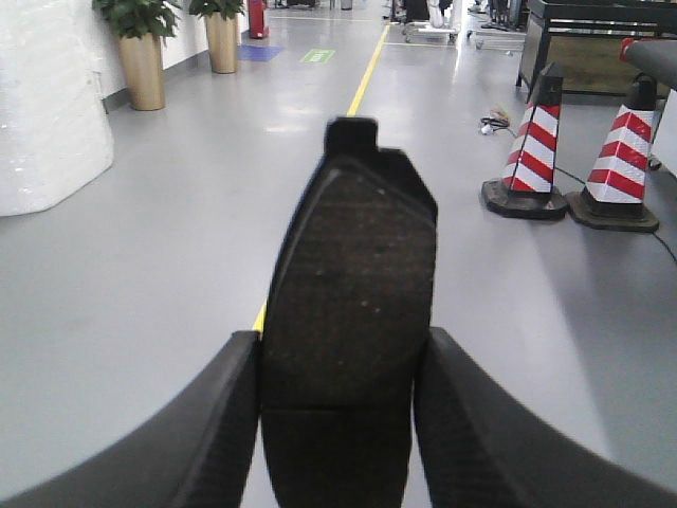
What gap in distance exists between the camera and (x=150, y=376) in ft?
4.932

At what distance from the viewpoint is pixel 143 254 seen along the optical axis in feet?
6.857

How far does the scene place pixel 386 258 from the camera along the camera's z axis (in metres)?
0.119

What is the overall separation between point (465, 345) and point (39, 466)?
120.7cm

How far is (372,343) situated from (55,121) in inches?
105.06

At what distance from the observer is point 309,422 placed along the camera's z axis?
13.8 cm

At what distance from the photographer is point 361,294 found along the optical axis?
11.9cm

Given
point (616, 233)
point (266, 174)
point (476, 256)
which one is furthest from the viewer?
point (266, 174)

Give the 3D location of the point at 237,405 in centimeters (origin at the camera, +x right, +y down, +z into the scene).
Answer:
(-1.8, 3.0, 9.2)

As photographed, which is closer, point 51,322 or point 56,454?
point 56,454

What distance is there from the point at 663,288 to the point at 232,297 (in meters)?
1.598

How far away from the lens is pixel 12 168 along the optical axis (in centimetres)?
225.4

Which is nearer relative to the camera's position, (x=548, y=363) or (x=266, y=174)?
(x=548, y=363)

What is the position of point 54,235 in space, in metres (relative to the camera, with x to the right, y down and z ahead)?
(-1.194, -0.007, 2.210)

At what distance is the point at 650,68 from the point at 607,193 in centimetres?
66.8

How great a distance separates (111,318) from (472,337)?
1.189m

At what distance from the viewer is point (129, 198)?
8.331 feet

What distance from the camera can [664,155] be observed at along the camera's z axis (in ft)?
9.460

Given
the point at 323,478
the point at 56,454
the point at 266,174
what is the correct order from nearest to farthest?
the point at 323,478, the point at 56,454, the point at 266,174

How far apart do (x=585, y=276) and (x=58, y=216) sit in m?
2.250

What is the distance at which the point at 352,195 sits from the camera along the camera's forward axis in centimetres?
11.8

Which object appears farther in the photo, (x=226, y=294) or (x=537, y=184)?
(x=537, y=184)

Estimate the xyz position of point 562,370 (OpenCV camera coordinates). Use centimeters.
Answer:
(67.1, 40.2, 157.2)
